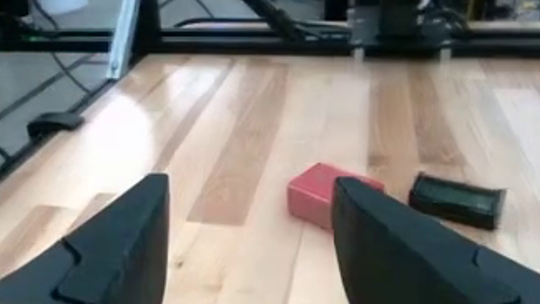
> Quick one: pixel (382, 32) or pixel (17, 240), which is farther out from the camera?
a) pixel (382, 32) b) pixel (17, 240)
a)
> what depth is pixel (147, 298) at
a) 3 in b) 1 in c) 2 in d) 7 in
a)
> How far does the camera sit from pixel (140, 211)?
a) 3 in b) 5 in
a)
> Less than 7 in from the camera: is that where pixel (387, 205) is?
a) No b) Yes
b)
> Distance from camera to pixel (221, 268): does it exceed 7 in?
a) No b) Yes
b)
